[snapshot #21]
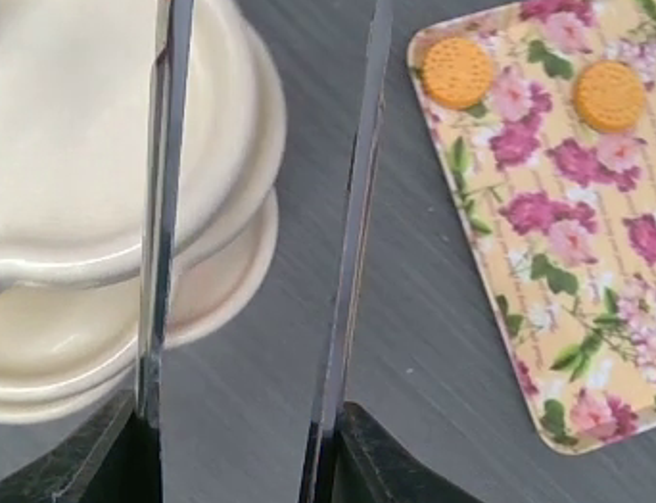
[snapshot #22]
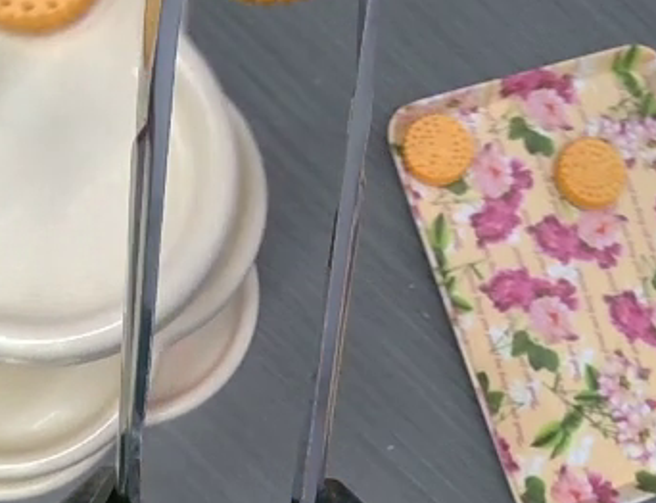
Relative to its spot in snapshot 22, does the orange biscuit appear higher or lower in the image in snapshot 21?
Higher.
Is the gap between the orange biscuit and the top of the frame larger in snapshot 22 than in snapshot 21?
Yes.
